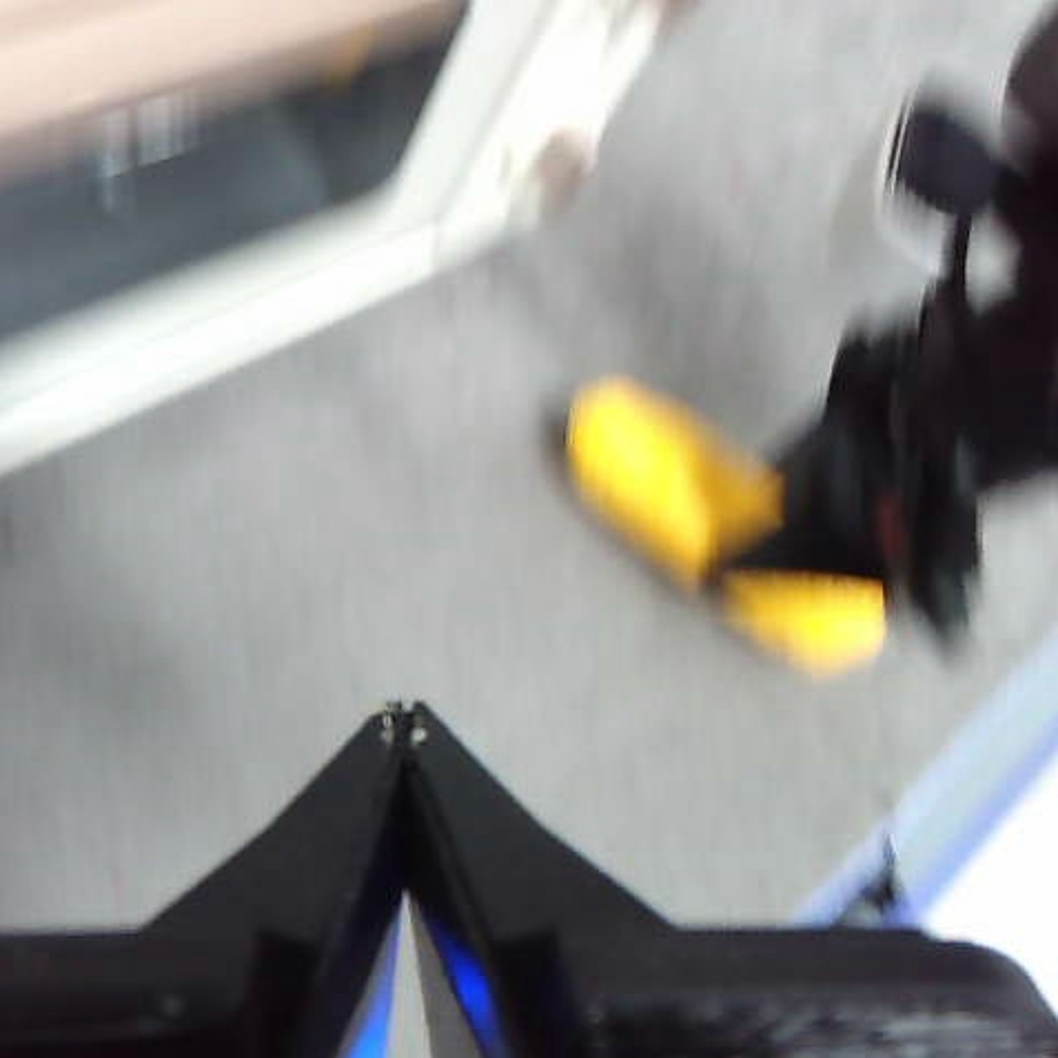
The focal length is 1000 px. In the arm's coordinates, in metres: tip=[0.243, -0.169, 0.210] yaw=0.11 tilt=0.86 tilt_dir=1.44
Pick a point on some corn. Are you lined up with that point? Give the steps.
Corn: pixel (653, 477)
Going straight down, the gripper lands at: (226, 933)
Offset right in the image ~ 0.141 m
Offset up in the image ~ 0.157 m
Image right, in the arm's axes = (cos(yaw), sin(yaw)) = (cos(0.11), sin(0.11)) = (0.994, 0.110)
Image up, in the arm's axes = (-sin(yaw), cos(yaw)) = (-0.110, 0.994)
Move = offset right * image right + offset up * image up = 0.141 * (0.994, 0.110) + 0.157 * (-0.110, 0.994) = (0.123, 0.172) m
New position = tip + move = (0.243, -0.169) + (0.123, 0.172) = (0.366, 0.003) m
Length of the move = sqrt(0.123**2 + 0.172**2) = 0.211 m
Lined up (within 0.02 m)? 0.211 >= 0.02, so no
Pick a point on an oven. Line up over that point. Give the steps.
Oven: pixel (9, 380)
Going straight down, the gripper lands at: (226, 933)
Offset right in the image ~ -0.078 m
Offset up in the image ~ 0.134 m
Image right, in the arm's axes = (cos(yaw), sin(yaw)) = (cos(0.11), sin(0.11)) = (0.994, 0.110)
Image up, in the arm's axes = (-sin(yaw), cos(yaw)) = (-0.110, 0.994)
Move = offset right * image right + offset up * image up = -0.078 * (0.994, 0.110) + 0.134 * (-0.110, 0.994) = (-0.092, 0.125) m
New position = tip + move = (0.243, -0.169) + (-0.092, 0.125) = (0.151, -0.044) m
Length of the move = sqrt((-0.092)**2 + 0.125**2) = 0.155 m
Already lined up (within 0.02 m)? 0.155 >= 0.02, so no
